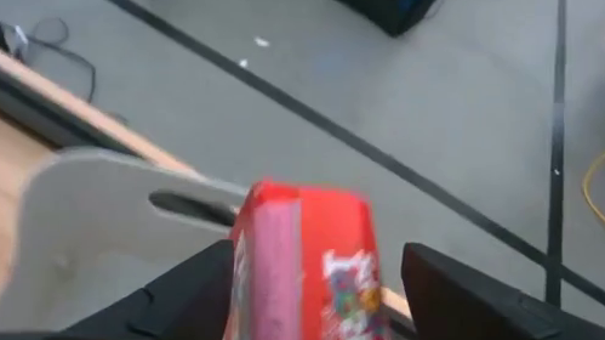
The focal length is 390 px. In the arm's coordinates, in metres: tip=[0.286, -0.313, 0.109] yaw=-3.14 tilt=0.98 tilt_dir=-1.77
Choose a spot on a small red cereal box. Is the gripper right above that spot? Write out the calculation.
Small red cereal box: pixel (304, 283)
Where the gripper would land: (327, 254)
Offset right in the picture ~ -0.008 m
Offset up in the picture ~ -0.011 m
Picture right, in the arm's axes = (cos(yaw), sin(yaw)) = (cos(-3.14), sin(-3.14)) = (-1.000, -0.002)
Picture up, in the arm's axes = (-sin(yaw), cos(yaw)) = (0.002, -1.000)
Move = offset right * picture right + offset up * picture up = -0.008 * (-1.000, -0.002) + (-0.011) * (0.002, -1.000) = (0.008, 0.011) m
Goal = tip + move = (0.286, -0.313) + (0.008, 0.011) = (0.294, -0.302) m
Length of the move = sqrt(0.008**2 + 0.011**2) = 0.014 m
Lined up (within 0.02 m)? 0.014 < 0.02, so yes
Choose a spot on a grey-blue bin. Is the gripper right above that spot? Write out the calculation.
Grey-blue bin: pixel (86, 204)
Where the gripper would land: (327, 254)
Offset right in the picture ~ -0.082 m
Offset up in the picture ~ 0.043 m
Picture right, in the arm's axes = (cos(yaw), sin(yaw)) = (cos(-3.14), sin(-3.14)) = (-1.000, -0.002)
Picture up, in the arm's axes = (-sin(yaw), cos(yaw)) = (0.002, -1.000)
Move = offset right * picture right + offset up * picture up = -0.082 * (-1.000, -0.002) + 0.043 * (0.002, -1.000) = (0.082, -0.043) m
Goal = tip + move = (0.286, -0.313) + (0.082, -0.043) = (0.368, -0.356) m
Length of the move = sqrt(0.082**2 + (-0.043)**2) = 0.093 m
Lined up (within 0.02 m)? 0.093 >= 0.02, so no
